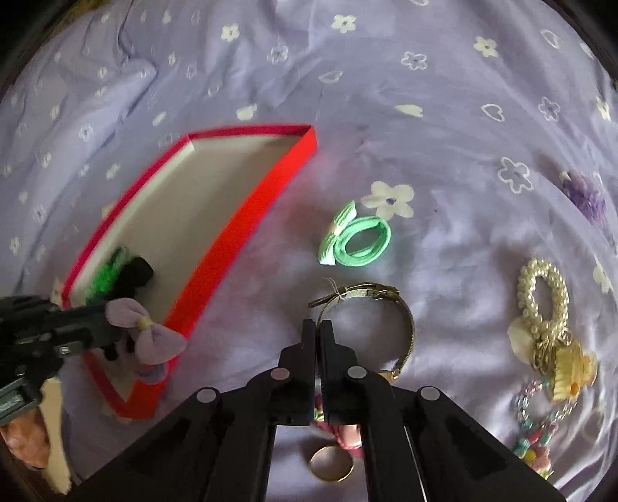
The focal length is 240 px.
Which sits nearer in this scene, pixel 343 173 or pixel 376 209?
pixel 376 209

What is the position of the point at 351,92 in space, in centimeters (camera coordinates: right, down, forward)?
(5.0, -22.8, 25.1)

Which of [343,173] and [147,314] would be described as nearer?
[147,314]

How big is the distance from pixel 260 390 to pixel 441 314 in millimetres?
112

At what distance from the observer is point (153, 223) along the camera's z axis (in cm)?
21.4

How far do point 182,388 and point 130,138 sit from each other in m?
0.541

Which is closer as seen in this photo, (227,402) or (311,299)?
(227,402)

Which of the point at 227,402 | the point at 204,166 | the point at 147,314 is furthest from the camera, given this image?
the point at 204,166

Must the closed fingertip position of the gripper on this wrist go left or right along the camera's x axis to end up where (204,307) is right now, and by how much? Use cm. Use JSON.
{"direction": "left", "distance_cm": 7.4}

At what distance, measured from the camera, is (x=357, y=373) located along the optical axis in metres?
0.077

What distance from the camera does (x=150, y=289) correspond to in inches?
6.54

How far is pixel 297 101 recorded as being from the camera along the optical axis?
0.274 m

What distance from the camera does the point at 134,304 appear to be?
0.103 m

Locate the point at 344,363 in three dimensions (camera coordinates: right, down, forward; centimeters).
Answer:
(1.2, 3.9, 8.7)

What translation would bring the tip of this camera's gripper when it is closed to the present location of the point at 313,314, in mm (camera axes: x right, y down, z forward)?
(-2, -7, 11)

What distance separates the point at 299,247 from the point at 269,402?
0.115m

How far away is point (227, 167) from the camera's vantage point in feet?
0.773

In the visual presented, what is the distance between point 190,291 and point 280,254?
67 millimetres

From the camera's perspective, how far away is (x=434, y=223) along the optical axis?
0.514 ft

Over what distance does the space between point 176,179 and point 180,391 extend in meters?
0.248

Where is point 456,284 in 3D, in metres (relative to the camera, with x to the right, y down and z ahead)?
(0.092, 0.013, 0.135)

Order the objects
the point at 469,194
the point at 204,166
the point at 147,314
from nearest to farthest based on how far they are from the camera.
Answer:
1. the point at 147,314
2. the point at 469,194
3. the point at 204,166

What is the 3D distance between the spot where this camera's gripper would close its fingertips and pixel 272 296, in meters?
0.038

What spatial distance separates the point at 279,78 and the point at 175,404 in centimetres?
45.3

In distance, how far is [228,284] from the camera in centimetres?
15.7

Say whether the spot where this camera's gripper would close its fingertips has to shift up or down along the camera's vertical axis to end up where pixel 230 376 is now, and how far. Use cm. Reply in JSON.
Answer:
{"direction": "down", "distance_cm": 2.9}

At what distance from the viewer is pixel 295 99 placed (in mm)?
277
